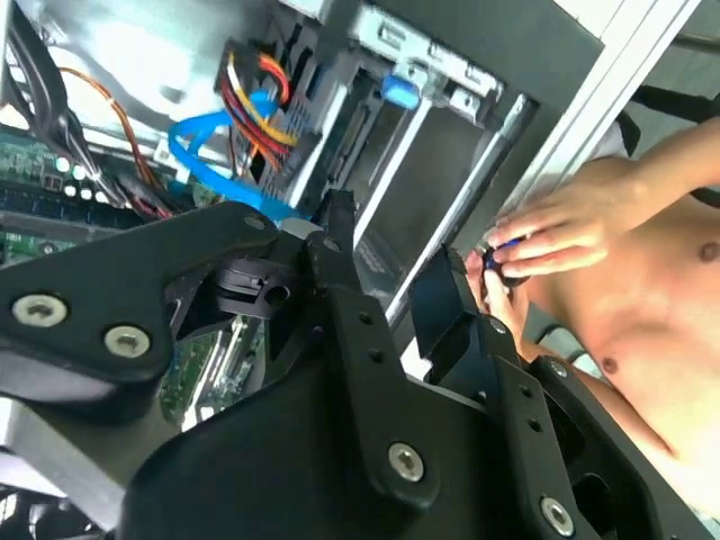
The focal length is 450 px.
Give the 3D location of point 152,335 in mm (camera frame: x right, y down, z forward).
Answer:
(-30, 10, 66)

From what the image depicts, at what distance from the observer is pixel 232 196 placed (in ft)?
0.59

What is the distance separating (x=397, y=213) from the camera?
0.31m

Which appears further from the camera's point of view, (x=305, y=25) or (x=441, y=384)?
(x=305, y=25)

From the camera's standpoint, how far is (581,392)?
10.8cm

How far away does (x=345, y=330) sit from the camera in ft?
0.27

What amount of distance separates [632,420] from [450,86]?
2.088ft

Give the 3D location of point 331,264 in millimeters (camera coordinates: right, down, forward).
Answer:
(-7, -1, 112)

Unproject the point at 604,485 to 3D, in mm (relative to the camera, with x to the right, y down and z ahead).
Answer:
(51, 45, 90)

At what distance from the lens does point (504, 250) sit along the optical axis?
19.51 inches

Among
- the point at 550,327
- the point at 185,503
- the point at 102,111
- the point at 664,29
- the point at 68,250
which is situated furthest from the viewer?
the point at 550,327

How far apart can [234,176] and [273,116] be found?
51 mm

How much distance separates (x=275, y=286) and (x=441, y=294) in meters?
0.06

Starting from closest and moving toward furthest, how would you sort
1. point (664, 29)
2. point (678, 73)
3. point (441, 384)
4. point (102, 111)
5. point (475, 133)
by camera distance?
point (441, 384) < point (475, 133) < point (102, 111) < point (664, 29) < point (678, 73)

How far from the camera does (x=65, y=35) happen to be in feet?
0.86

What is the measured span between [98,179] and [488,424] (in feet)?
0.78

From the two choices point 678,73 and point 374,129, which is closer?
point 374,129

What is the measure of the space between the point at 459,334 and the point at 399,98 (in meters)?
0.12

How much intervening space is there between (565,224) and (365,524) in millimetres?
473

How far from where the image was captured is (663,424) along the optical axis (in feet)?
2.04

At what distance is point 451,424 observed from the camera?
0.270ft

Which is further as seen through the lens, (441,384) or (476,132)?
(476,132)

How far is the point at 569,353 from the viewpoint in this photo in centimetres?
245.6
